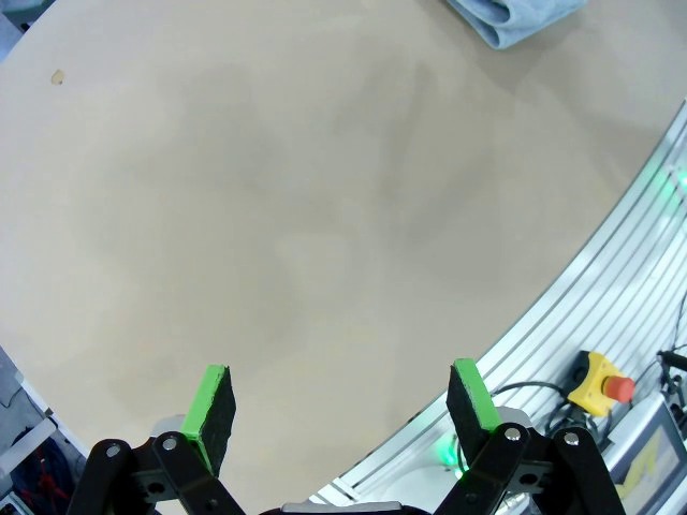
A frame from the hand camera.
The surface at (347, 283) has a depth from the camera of 0.333 m.
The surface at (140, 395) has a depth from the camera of 0.325 m.
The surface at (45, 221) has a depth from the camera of 0.301 m.
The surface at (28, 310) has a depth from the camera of 0.306 m.
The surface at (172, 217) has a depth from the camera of 0.314 m.
